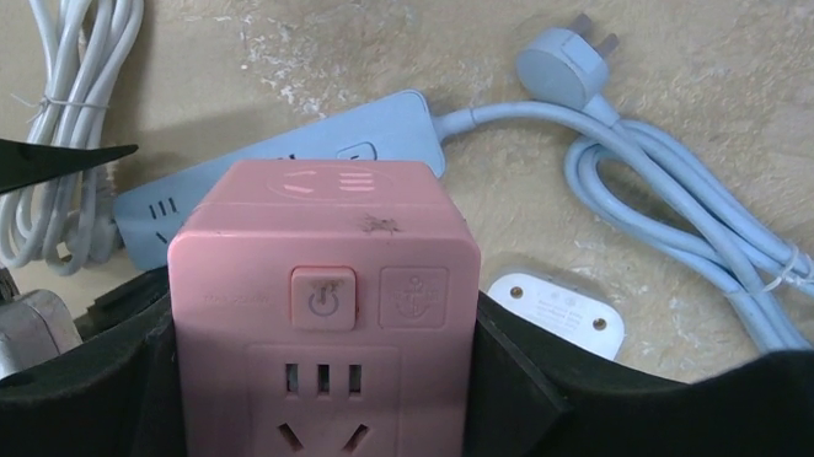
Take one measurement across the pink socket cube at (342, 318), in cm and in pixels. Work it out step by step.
Physical size ≈ 5.5 cm
Opposite edges: (175, 318), (474, 318)
Size in pixels = 474 − 175 = 299 px
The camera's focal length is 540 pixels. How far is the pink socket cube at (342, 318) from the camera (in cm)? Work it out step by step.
Depth = focal length × physical size ÷ size in pixels = 540 × 5.5 ÷ 299 = 9.9 cm
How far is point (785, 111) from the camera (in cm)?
23.2
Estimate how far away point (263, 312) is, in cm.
9.8
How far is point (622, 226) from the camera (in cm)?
23.6
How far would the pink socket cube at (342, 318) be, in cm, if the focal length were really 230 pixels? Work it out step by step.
Depth = focal length × physical size ÷ size in pixels = 230 × 5.5 ÷ 299 = 4.2 cm
